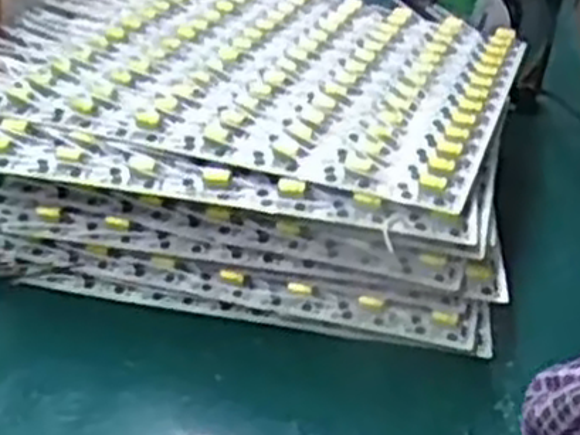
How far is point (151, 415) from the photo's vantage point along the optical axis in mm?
433

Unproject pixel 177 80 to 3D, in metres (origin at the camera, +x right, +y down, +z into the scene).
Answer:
(-0.060, -0.072, 0.562)

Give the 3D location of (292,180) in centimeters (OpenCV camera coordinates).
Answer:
(0.1, -1.6, 47.6)

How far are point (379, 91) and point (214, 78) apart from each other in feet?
0.293

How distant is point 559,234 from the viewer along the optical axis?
0.756 meters

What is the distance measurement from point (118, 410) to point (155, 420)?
18mm

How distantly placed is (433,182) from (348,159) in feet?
0.134

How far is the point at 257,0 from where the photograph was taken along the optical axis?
70.5 cm

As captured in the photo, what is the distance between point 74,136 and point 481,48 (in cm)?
29.5

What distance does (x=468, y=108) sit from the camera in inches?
22.39

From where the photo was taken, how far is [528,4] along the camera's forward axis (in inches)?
29.96

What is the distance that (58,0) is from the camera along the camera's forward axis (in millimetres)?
698

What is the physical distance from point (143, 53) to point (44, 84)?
6.8 centimetres

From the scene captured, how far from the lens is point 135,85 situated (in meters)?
0.552

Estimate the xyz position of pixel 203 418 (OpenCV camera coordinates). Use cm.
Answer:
(-3.7, 8.5, 43.5)

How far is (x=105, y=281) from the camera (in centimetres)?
51.6

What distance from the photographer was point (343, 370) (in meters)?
0.479

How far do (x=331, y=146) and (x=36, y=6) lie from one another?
27.8cm
